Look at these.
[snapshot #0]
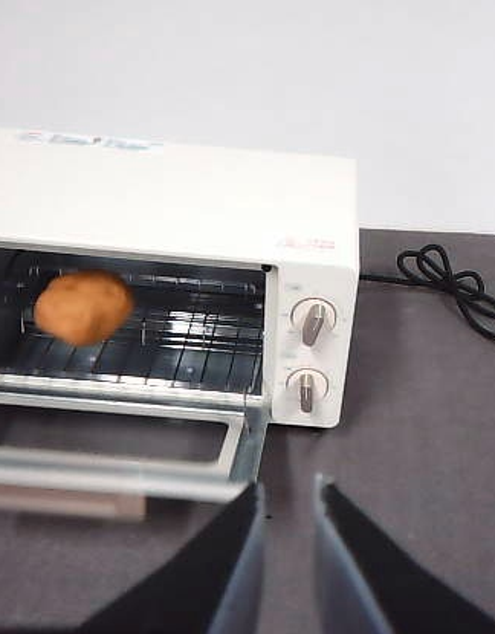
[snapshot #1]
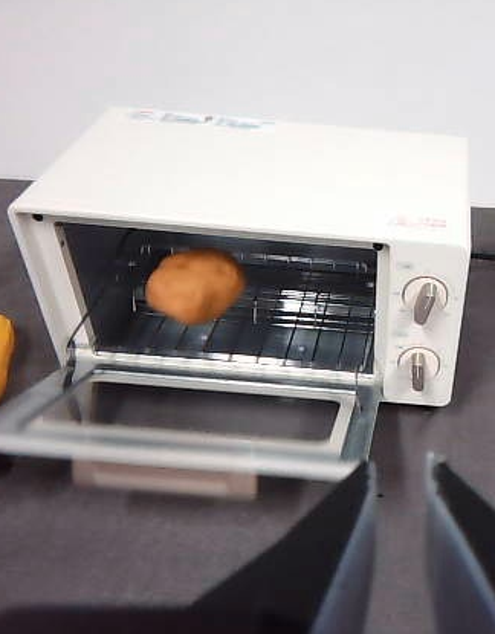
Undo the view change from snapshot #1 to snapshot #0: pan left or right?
left
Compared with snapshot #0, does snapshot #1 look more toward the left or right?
left
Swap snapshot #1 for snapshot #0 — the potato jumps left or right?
left
